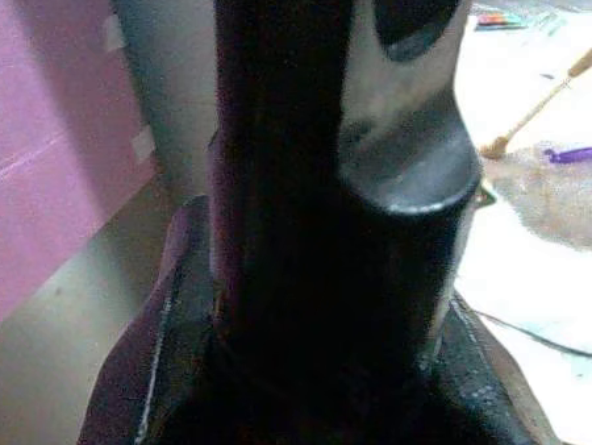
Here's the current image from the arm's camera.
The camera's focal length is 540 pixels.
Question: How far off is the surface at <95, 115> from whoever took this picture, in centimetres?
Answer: 54.1 centimetres.

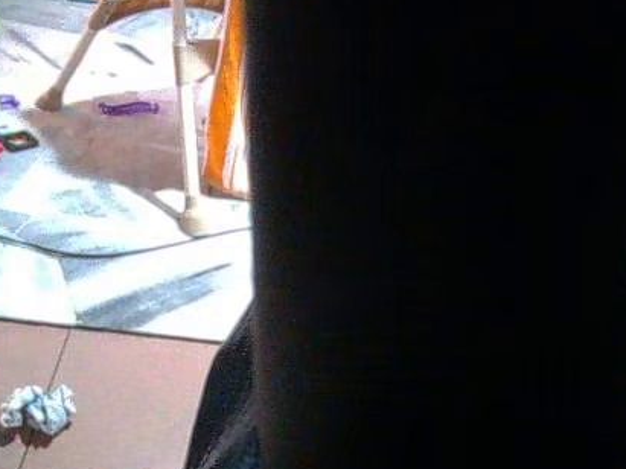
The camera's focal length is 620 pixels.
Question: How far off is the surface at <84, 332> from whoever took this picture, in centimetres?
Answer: 108.2 centimetres.

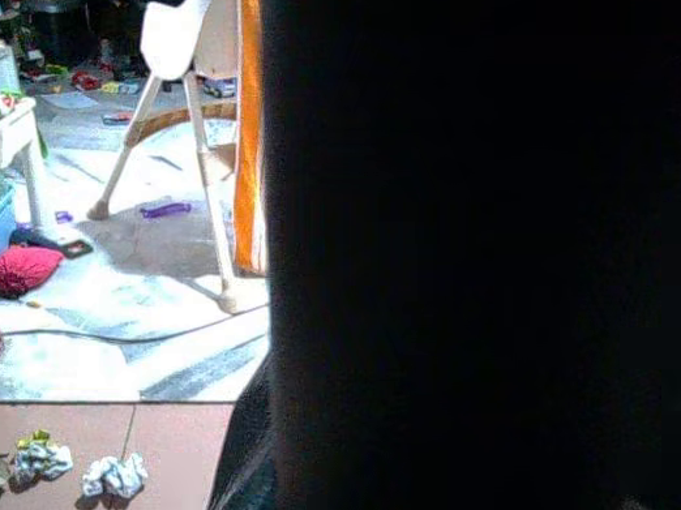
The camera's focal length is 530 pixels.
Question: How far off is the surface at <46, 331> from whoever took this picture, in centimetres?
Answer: 119.1 centimetres.

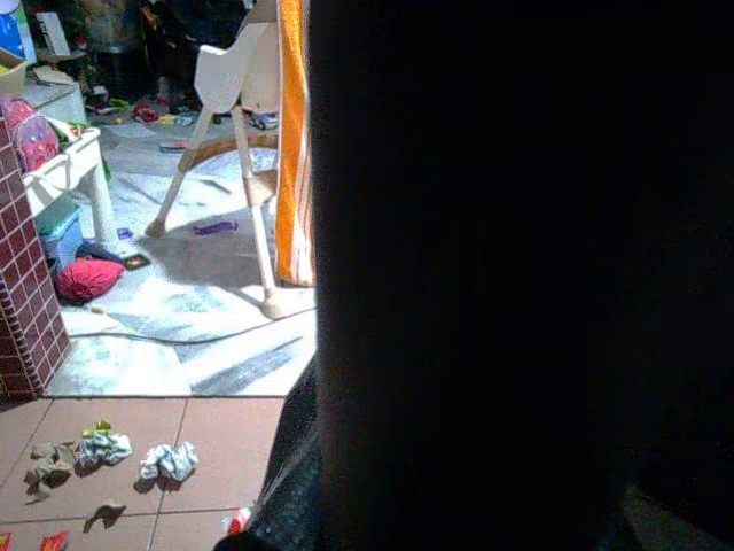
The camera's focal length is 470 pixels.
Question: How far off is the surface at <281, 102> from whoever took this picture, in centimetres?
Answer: 122.6 centimetres.

